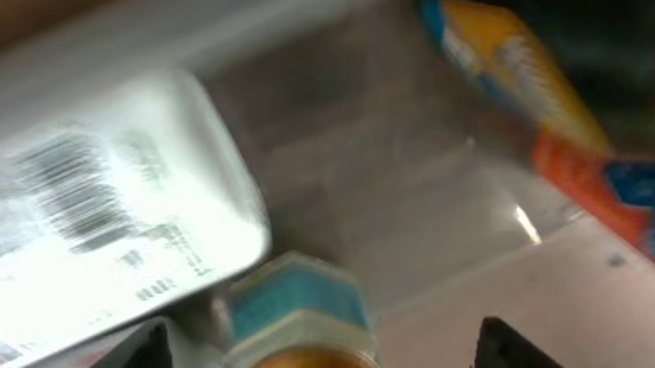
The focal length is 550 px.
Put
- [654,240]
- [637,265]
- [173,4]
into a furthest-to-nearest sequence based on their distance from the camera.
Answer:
[637,265], [173,4], [654,240]

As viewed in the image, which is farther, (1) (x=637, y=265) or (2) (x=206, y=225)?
(1) (x=637, y=265)

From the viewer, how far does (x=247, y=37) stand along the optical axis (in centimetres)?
14.0

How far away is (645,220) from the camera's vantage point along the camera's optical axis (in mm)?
113

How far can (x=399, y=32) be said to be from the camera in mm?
144

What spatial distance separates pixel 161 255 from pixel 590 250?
139mm

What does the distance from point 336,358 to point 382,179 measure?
58mm

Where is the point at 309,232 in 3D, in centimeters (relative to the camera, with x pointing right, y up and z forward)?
(-0.5, -1.4, 16.7)

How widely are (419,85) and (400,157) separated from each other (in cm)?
2.2

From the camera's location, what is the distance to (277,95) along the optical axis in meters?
0.147

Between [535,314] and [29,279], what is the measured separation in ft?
0.517

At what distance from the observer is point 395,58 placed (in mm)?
147

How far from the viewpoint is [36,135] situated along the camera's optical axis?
0.111 meters

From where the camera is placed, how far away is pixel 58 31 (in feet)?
0.437

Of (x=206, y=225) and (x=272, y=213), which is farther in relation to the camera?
(x=272, y=213)

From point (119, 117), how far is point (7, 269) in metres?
0.043

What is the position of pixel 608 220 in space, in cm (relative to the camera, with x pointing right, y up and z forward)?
(6.5, -0.8, 12.6)

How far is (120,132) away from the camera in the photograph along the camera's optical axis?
0.368 feet

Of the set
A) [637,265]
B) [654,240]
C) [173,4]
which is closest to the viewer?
[654,240]

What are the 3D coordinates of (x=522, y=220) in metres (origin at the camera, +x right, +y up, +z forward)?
(0.062, -0.011, 0.175)

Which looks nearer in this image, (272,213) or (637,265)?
(272,213)

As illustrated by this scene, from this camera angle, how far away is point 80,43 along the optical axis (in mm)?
135
